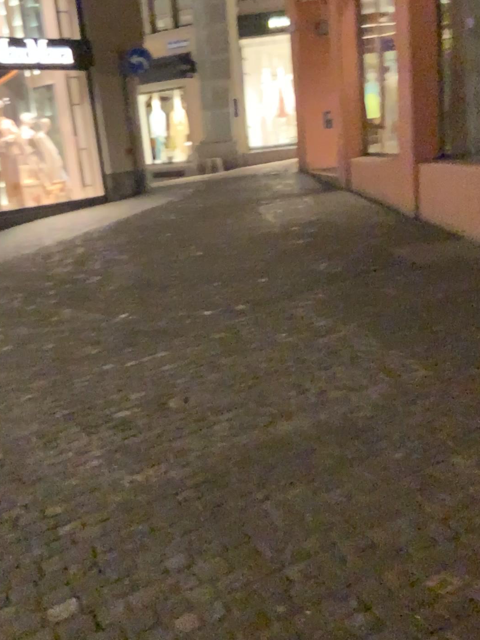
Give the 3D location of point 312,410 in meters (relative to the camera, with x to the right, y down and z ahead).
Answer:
(0.34, 0.42, 3.43)

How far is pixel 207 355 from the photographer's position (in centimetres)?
450

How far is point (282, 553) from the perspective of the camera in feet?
7.71

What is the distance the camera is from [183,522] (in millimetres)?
2643

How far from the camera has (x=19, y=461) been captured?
11.4 feet

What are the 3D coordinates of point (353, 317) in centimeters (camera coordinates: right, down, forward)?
(74, -1, 472)

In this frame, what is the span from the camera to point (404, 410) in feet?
10.7

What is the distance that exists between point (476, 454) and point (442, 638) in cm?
102

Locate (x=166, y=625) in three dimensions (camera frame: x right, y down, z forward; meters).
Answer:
(-0.21, 0.88, 2.10)

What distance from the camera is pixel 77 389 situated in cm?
434

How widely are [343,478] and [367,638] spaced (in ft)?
2.90

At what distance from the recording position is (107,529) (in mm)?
2689

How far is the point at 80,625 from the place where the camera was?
7.10 ft

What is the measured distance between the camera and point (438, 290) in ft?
16.4

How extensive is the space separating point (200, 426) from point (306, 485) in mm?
844
